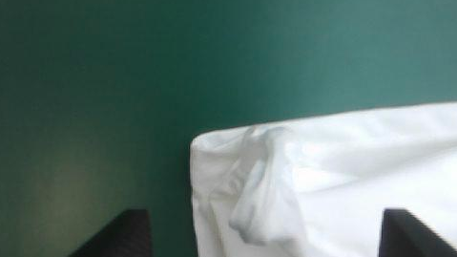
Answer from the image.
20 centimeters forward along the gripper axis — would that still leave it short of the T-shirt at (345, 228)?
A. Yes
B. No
B. No
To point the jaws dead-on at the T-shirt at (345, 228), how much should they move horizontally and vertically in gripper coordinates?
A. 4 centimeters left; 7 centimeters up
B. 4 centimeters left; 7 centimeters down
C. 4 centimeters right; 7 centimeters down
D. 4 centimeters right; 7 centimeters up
C. 4 centimeters right; 7 centimeters down
